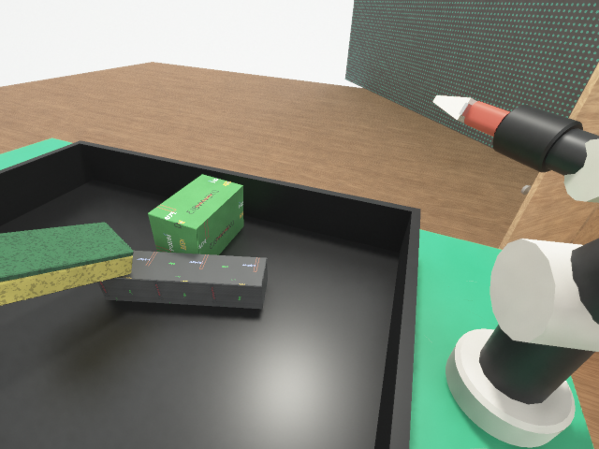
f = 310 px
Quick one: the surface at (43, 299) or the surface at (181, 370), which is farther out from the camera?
The surface at (43, 299).
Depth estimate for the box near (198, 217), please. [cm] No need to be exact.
About 37 cm.
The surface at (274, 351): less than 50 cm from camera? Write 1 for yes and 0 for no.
1
